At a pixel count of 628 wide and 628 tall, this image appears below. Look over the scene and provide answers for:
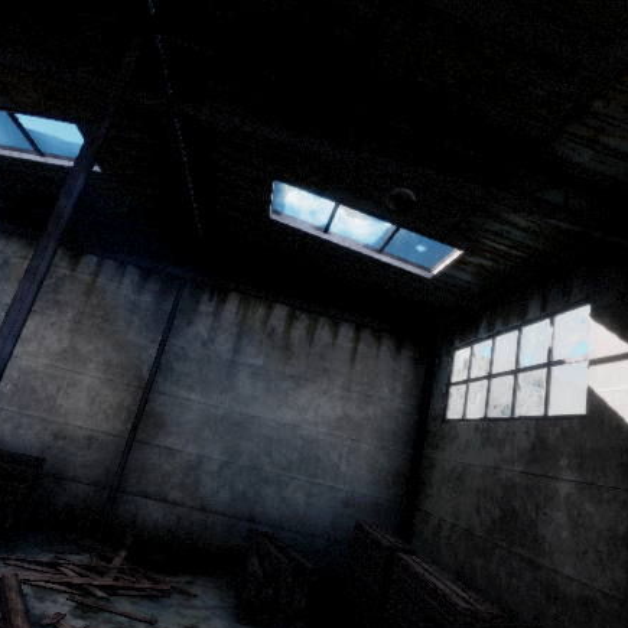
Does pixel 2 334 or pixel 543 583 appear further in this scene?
pixel 543 583

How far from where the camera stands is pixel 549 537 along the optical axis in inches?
302

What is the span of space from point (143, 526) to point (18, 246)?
8701 millimetres

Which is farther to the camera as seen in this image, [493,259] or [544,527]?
[493,259]

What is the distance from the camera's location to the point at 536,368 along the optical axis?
9.16m

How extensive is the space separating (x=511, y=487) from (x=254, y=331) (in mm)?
7862

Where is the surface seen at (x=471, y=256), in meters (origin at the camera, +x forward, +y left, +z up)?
(10.08, -3.43, 1.28)

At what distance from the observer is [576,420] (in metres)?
7.63

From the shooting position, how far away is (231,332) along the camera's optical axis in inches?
541

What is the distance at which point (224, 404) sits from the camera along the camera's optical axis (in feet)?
43.4

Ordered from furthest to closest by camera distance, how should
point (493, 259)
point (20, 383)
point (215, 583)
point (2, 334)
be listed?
point (20, 383) > point (215, 583) > point (493, 259) > point (2, 334)

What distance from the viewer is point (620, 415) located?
678cm

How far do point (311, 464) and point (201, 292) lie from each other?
233 inches

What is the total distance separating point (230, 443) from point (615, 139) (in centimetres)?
1112

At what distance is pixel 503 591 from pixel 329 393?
6.52 m

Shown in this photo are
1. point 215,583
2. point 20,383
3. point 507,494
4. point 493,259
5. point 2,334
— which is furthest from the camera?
point 20,383

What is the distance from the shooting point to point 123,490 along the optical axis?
12.4m

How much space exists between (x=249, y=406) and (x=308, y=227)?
17.7ft

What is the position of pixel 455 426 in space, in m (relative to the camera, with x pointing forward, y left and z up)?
(11.91, -3.57, -2.83)

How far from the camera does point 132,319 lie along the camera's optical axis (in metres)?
13.4

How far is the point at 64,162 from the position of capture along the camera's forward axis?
11.0 metres

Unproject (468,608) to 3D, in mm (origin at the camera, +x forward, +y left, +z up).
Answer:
(6003, -1923, -3661)

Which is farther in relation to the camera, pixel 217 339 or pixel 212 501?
pixel 217 339
